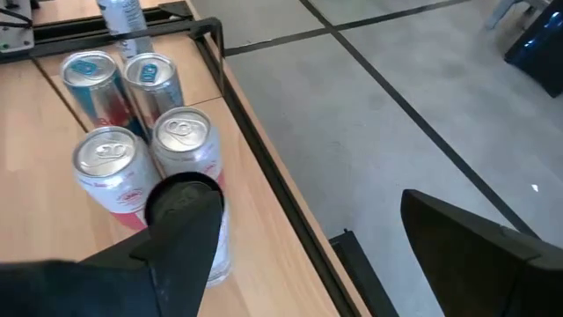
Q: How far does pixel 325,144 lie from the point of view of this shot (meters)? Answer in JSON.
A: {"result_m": 1.485}
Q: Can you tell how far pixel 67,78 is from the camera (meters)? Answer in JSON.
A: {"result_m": 0.275}
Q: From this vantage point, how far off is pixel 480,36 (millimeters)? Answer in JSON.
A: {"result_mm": 2204}
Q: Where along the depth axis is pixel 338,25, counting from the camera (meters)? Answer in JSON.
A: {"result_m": 2.096}
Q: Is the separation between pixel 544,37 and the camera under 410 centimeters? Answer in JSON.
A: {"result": true}
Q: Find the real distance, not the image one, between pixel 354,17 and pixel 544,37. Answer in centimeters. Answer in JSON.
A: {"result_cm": 122.1}
